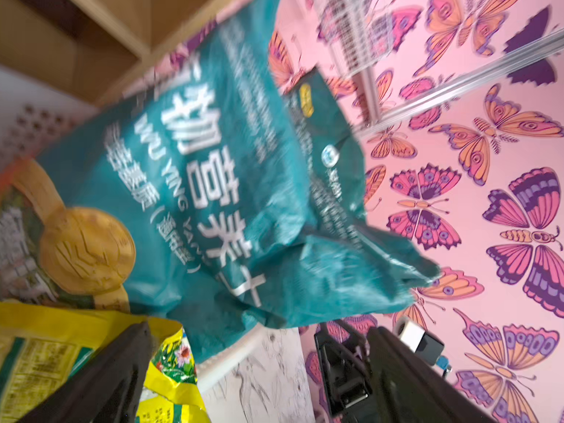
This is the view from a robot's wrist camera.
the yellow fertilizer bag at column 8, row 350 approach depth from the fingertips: 1.6 cm
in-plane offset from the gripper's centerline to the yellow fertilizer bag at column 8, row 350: 12.7 cm left, 3.1 cm down
